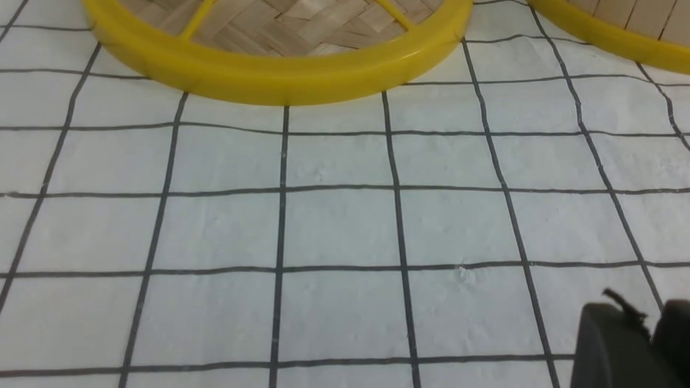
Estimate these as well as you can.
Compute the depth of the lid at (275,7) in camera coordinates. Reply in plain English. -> The lid at (275,7) is at a depth of 32.7 cm.
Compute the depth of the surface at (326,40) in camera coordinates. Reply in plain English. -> The surface at (326,40) is at a depth of 32.1 cm.
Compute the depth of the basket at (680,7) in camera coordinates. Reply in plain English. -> The basket at (680,7) is at a depth of 33.0 cm.
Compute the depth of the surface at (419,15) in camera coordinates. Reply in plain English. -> The surface at (419,15) is at a depth of 34.4 cm.
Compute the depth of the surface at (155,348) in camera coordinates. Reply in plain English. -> The surface at (155,348) is at a depth of 22.7 cm.
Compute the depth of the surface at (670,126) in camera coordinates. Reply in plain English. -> The surface at (670,126) is at a depth of 32.1 cm.
